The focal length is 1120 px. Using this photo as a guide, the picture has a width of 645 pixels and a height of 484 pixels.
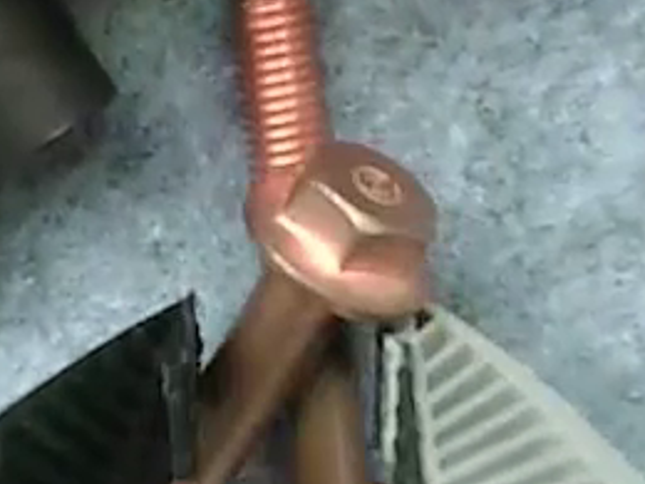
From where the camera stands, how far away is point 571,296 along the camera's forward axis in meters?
0.135

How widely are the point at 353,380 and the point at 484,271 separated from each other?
0.069 feet

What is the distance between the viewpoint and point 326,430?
0.127 m

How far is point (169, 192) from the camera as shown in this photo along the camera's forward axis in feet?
0.430

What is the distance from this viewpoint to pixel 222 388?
0.125 metres

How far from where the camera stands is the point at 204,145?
129 millimetres

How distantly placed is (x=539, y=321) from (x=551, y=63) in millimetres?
31

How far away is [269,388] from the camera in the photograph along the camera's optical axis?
12.3 cm

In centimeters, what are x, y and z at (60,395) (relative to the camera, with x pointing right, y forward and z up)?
(-2.6, 11.1, -1.5)

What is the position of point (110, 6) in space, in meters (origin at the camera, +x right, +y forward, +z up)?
(-0.024, 0.124, 0.027)

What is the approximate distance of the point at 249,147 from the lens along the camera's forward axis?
127mm

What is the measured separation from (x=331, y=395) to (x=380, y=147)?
0.029 m

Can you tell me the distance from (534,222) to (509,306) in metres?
0.011

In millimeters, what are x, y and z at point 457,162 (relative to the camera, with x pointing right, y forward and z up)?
(16, 130, 9)

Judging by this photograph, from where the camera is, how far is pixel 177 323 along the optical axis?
121 millimetres

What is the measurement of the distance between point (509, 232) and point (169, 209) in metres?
0.040

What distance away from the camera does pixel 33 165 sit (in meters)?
0.130
